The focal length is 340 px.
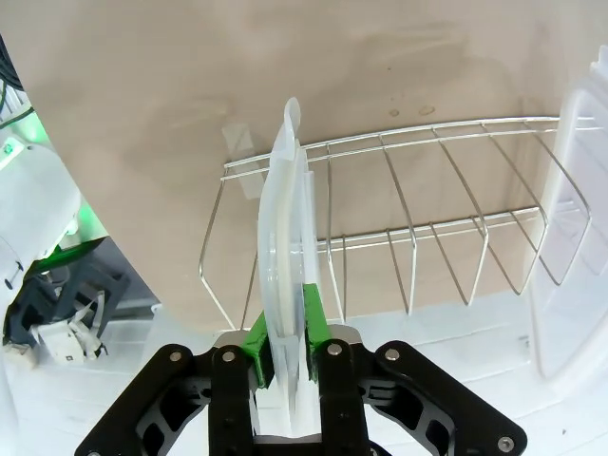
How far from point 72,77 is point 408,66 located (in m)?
0.239

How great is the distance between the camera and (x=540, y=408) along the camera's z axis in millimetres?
1117

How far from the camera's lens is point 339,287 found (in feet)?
1.083

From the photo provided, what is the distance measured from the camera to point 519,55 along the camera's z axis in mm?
179

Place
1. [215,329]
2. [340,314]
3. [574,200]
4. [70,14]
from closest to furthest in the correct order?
[70,14] → [574,200] → [340,314] → [215,329]

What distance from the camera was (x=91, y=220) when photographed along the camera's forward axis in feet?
1.542

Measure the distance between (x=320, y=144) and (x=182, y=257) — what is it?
173 millimetres

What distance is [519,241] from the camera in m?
0.285

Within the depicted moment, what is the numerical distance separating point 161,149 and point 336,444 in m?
0.234

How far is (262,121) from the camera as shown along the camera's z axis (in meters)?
0.225

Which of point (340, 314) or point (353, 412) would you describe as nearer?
point (353, 412)

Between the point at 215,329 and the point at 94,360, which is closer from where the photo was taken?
the point at 215,329

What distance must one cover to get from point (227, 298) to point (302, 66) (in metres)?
0.244

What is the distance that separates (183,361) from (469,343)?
1.601m

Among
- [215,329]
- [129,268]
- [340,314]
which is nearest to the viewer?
[340,314]

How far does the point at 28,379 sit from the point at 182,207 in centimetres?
258.2

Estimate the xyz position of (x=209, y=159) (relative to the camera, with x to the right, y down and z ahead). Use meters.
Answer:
(-0.073, -0.055, 0.244)

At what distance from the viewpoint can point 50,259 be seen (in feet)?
1.416

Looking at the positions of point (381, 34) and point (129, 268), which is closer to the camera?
point (381, 34)

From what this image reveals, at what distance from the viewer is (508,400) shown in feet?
3.940

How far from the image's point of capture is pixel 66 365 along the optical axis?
68.83 inches

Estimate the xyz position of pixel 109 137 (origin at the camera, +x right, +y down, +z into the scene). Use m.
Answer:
(-0.154, -0.075, 0.231)

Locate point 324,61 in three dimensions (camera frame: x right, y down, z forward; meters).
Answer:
(0.010, -0.107, 0.197)
